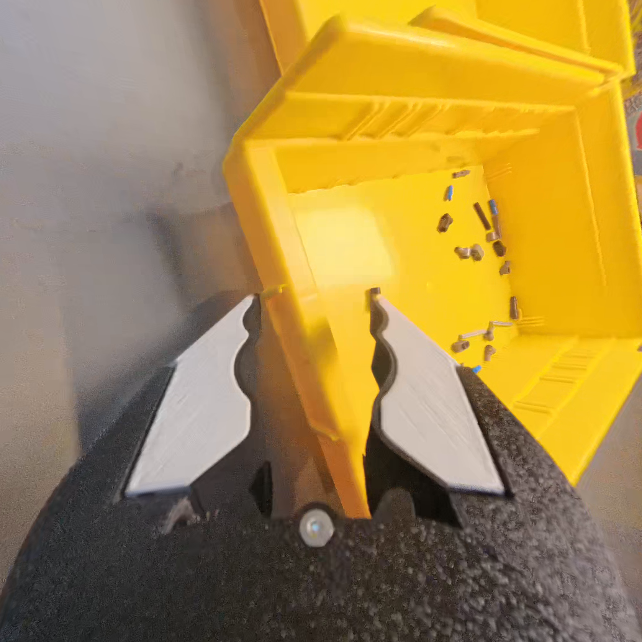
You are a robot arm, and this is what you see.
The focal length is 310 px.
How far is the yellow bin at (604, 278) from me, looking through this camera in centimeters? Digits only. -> 27.1
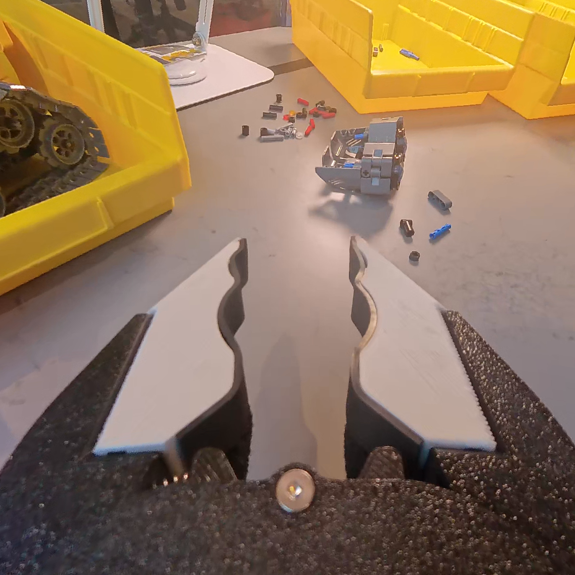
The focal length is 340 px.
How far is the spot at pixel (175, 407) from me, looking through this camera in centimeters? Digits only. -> 7.1
